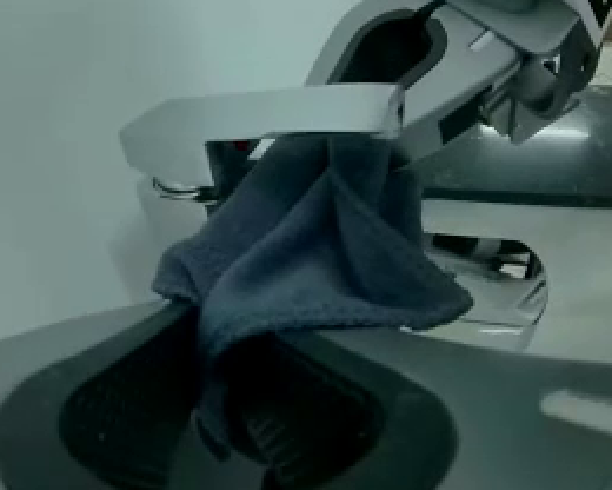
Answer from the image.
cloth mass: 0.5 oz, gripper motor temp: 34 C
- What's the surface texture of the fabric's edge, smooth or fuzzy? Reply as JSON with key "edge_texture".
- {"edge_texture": "fuzzy"}
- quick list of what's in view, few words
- dark blue cloth, grey and white robot parts, pale wall
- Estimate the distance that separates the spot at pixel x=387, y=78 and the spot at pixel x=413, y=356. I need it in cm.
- 15.7 cm.
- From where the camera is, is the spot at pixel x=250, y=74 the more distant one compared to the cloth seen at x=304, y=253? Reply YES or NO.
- YES.
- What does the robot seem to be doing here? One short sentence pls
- A gripper seems to be holding up or moving a piece of fabric.
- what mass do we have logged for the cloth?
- 0.5 oz
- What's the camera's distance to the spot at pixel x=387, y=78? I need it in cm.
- 19.1 cm.
